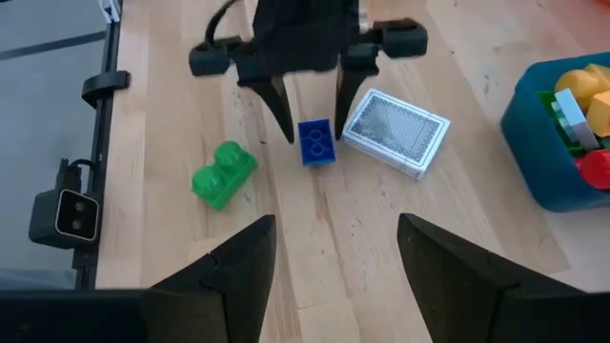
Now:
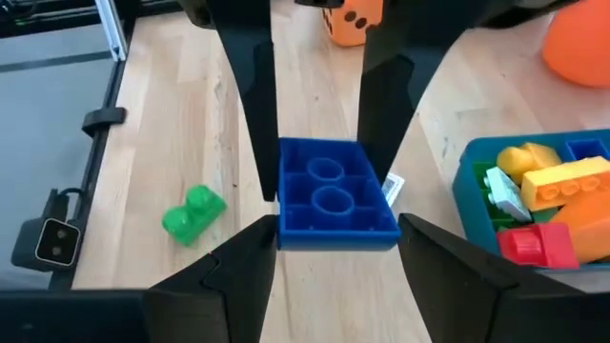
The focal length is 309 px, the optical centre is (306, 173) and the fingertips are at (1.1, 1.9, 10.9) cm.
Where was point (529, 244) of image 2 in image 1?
out of view
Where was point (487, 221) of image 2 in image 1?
[561, 147]
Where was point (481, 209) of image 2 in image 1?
[553, 135]
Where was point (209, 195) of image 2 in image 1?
[239, 152]
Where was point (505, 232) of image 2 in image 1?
[589, 154]
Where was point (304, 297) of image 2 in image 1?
[356, 251]
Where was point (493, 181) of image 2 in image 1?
[564, 104]
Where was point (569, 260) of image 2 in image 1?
out of view
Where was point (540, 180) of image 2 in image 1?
out of view
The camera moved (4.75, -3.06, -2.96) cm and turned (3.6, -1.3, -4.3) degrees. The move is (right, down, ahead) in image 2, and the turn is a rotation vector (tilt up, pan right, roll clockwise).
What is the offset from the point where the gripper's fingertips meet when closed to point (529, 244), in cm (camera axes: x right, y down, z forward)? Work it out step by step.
Match in image 1: out of view, so can't triangulate
Depth: about 22.2 cm
Right of the camera: about 16.3 cm
Down from the camera: about 5.2 cm
From the fingertips = (right, down, depth) - fingertips = (16.3, 5.2, 22.2) - (1.1, 1.9, 10.9) = (15.2, 3.3, 11.3) cm
Is that point where the fingertips would close? no
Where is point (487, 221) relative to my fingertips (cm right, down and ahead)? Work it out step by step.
Match in image 1: (561, 147)
Lens distortion: small
Corrected for the turn = (561, 147) rotated by (-3.6, 1.3, 4.3) degrees = (573, 186)
Disparity in x = 573 - 487 = 86 px
Pixels from centre = 573 - 306 = 267 px
Depth = (focal length * move right - pixels from centre * move ahead) / disparity = (309 * 4.75 - 267 * (-2.96)) / 86 = (1467.75 - (-790.32)) / 86 = 2258.07 / 86 = 26.3 cm
Right of the camera: about 15.6 cm
Down from the camera: about 4.1 cm
From the fingertips = (right, down, depth) - fingertips = (15.6, 4.1, 26.3) - (1.1, 1.9, 10.9) = (14.5, 2.2, 15.4) cm
Is that point where the fingertips would close? no
